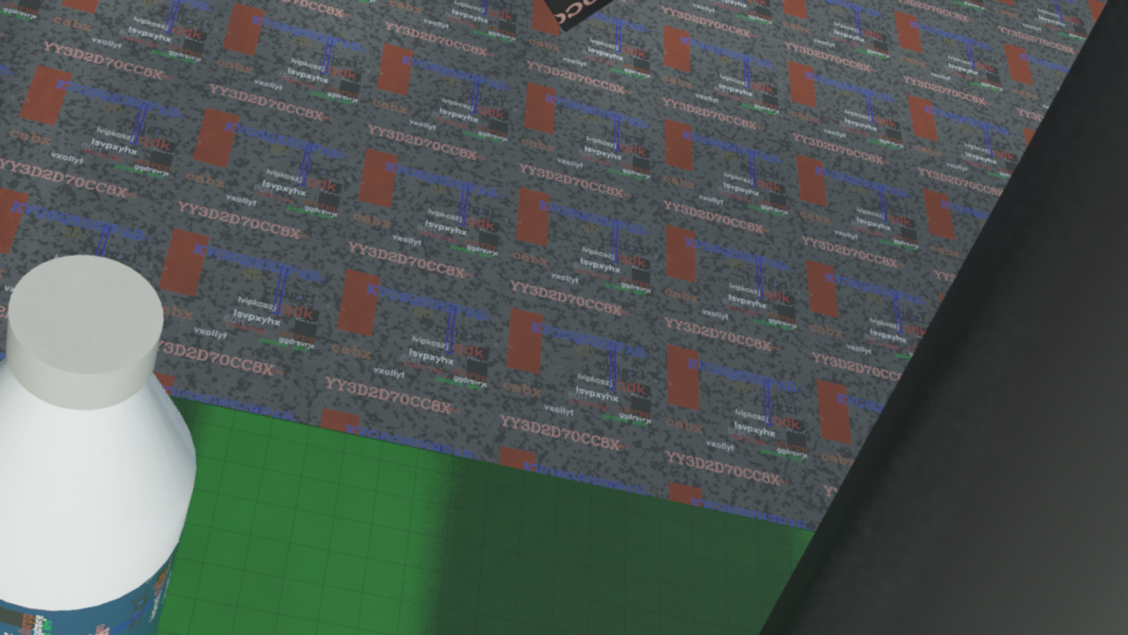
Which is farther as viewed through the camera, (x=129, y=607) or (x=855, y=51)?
(x=855, y=51)

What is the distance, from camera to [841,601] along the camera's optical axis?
22.9 cm

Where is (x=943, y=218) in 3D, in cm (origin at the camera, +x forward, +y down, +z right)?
(190.3, -12.5, 47.8)

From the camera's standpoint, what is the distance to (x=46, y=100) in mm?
1557

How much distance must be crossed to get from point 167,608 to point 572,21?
0.28 metres

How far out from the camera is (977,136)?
203.1 centimetres

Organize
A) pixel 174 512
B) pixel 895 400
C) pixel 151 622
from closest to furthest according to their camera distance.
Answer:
pixel 895 400, pixel 174 512, pixel 151 622

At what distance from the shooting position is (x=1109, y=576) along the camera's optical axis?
18.9cm

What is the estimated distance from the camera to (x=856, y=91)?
2.00m

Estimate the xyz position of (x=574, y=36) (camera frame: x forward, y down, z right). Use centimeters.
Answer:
(188.8, -35.1, 1.3)

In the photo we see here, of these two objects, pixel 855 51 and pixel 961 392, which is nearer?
pixel 961 392

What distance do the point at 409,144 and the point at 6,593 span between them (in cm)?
136.9

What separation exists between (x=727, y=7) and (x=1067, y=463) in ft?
6.21

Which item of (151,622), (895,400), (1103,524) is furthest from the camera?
(151,622)

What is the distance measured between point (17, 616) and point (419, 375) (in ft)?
3.77

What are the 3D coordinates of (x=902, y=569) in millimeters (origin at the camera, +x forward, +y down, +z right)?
(215, 36, 48)

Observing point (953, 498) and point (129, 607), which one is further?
point (129, 607)

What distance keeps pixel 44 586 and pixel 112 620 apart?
28 mm

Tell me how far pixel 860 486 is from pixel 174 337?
4.162 feet

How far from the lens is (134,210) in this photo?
1.51 m

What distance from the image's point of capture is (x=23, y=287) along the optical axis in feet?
1.00

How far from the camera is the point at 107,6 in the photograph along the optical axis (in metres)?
1.67

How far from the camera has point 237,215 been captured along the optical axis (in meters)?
1.54
